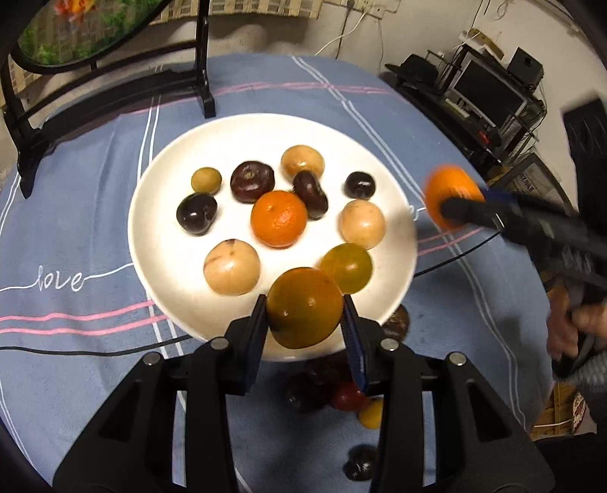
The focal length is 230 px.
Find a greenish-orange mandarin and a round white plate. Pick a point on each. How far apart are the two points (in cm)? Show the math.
Greenish-orange mandarin: at (304, 307), depth ≈ 9.9 cm
Round white plate: at (152, 235), depth ≈ 15.9 cm
Gap in the image plane ≈ 12.6 cm
Depth gap = 15.9 - 9.9 = 6.0 cm
Straight-line distance = √(gap in the image plane² + depth gap²) = √(12.6² + 6.0²) = 14.0 cm
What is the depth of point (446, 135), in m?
0.816
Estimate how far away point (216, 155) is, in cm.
22.5
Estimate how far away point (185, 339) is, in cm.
14.7
